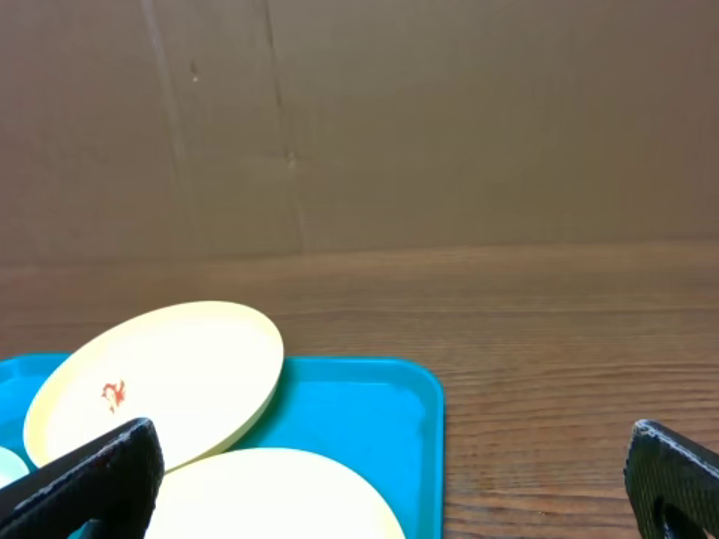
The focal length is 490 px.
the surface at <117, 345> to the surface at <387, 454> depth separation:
10cm
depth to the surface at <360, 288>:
55cm
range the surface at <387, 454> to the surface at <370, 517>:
6cm
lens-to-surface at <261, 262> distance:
63cm
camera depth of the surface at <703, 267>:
50cm
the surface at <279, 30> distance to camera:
54cm
